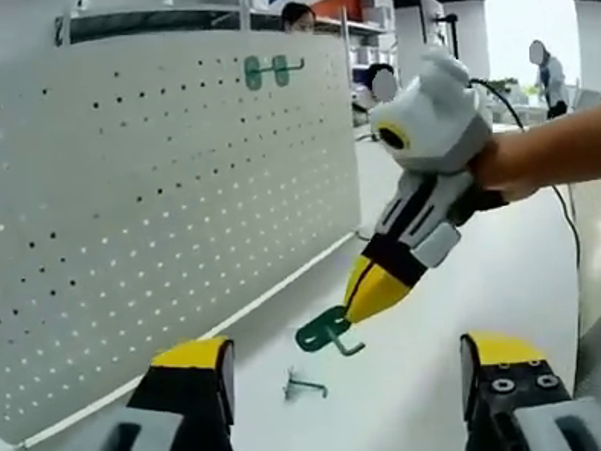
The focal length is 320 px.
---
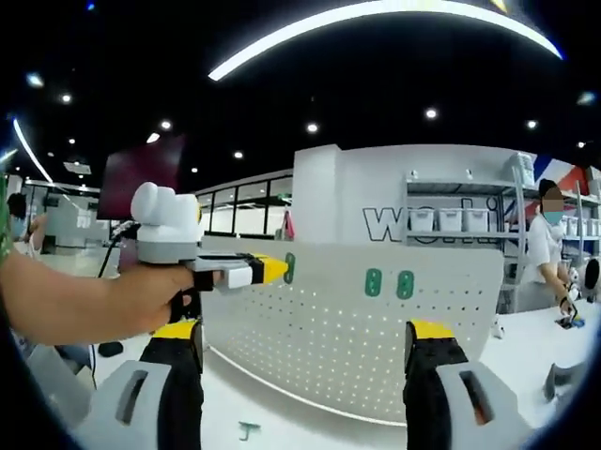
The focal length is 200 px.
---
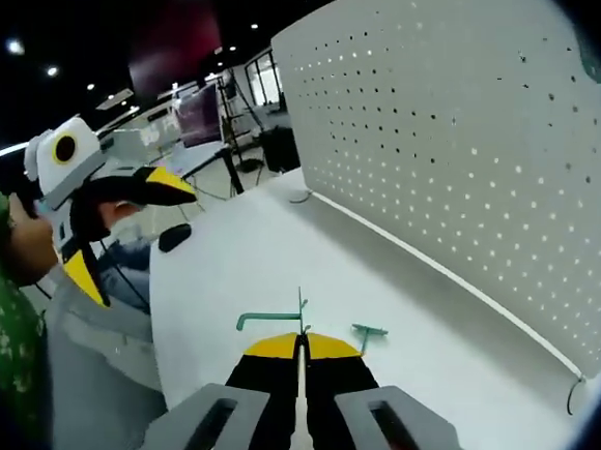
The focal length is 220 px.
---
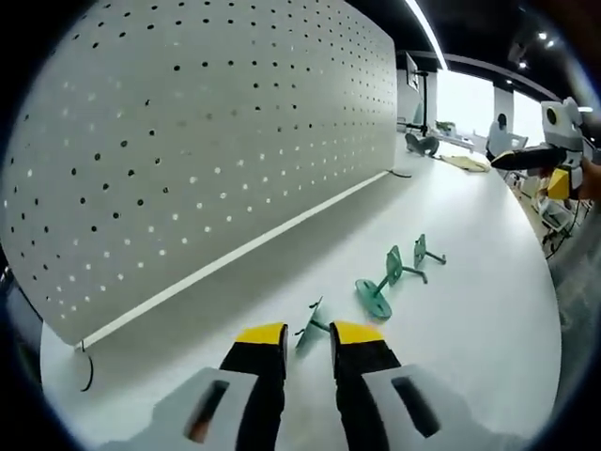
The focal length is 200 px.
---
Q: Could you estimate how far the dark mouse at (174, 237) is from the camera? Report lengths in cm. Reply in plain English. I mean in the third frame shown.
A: 46.8cm or so.
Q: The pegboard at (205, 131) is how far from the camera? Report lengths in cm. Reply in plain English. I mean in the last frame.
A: Estimated at 14.1cm.
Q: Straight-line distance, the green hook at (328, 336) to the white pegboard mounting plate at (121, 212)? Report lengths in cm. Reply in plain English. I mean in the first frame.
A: The distance is about 23.4cm.
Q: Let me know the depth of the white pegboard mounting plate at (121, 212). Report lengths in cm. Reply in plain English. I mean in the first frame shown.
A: About 29.6cm.
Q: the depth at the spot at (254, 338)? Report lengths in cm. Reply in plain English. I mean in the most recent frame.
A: Looks like 8.6cm.
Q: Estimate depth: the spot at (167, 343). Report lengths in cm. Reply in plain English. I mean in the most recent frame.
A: Maybe 11.9cm.
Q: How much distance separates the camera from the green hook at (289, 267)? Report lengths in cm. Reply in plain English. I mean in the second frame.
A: It's roughly 27.5cm from the lens.
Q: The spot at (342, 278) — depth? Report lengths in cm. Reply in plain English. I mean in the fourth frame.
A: Close to 18.5cm.
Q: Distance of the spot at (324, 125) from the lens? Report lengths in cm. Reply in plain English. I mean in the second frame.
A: The depth is 296.9cm.
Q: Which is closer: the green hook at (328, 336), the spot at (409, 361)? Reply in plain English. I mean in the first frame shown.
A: Pretty sure it's the green hook at (328, 336).
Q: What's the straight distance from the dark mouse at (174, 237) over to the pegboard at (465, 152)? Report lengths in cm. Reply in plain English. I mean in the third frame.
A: That's roughly 56.7cm.
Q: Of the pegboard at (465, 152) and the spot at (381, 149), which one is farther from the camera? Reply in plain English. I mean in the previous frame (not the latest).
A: I'd go with the spot at (381, 149).
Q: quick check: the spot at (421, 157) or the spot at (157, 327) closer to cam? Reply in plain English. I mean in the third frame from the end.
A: I'd say the spot at (157, 327).
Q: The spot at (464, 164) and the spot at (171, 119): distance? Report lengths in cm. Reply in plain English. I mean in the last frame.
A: It's about 92.7cm.
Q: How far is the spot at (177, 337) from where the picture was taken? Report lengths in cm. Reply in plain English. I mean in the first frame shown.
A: Looks like 37.1cm.
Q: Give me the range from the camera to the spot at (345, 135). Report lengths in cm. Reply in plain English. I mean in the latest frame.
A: The spot at (345, 135) sits about 28.3cm away.
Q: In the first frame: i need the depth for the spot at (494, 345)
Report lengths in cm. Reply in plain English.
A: Approximately 9.3cm.
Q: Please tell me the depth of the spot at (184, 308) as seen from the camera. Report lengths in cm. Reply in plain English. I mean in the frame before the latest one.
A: Roughly 30.9cm from the viewpoint.
